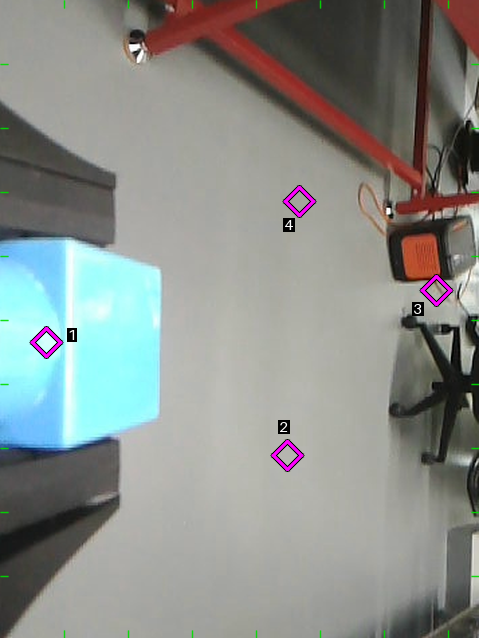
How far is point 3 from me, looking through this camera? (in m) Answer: About 2.94 m from the camera.
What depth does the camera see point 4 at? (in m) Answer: Its depth is about 2.14 m.
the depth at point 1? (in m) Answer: 0.09 m from the camera.
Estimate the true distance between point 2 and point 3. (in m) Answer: About 1.28 m apart.
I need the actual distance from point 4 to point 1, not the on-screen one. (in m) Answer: I get 2.09 m.
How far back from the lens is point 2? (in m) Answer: It's roughly 2.04 m from the lens.
